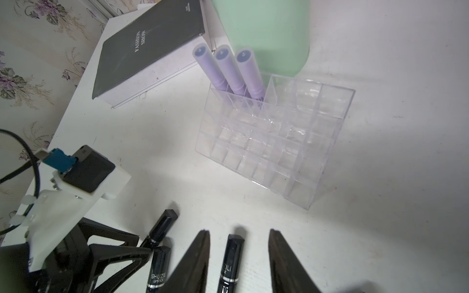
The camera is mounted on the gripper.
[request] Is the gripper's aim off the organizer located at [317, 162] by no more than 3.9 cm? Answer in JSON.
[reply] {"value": false}
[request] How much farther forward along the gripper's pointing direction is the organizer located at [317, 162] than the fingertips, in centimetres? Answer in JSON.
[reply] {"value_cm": 10.0}
